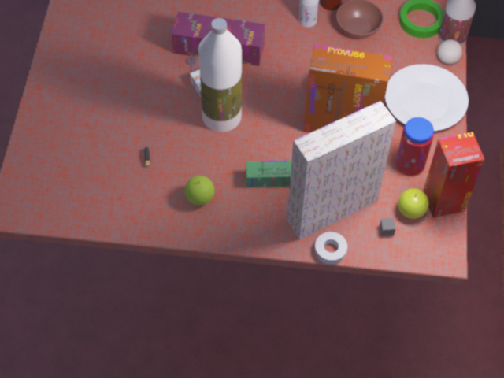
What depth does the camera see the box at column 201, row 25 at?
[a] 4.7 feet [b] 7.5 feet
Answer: b
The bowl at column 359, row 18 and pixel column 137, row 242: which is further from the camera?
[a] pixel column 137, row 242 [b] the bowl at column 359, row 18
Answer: b
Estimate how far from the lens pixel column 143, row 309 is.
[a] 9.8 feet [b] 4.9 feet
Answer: a
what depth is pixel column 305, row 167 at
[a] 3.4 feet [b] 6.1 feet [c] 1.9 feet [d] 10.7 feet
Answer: b
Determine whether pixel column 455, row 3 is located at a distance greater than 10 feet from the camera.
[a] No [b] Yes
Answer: a
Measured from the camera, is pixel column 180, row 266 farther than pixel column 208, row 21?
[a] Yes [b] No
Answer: a
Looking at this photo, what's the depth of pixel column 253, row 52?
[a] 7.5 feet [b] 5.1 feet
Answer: a
